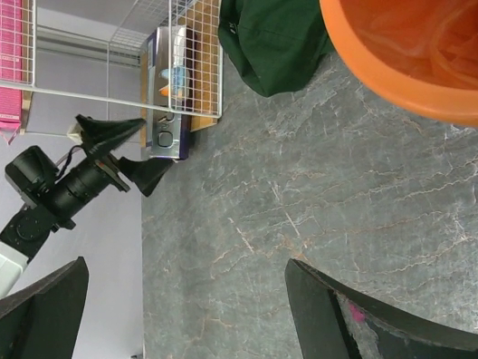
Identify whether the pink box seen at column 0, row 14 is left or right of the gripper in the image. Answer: Left.
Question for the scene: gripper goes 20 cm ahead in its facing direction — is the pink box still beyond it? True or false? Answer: True.
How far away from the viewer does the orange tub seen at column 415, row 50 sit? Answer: 12.6 cm.
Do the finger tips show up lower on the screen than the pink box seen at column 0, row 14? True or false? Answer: True.
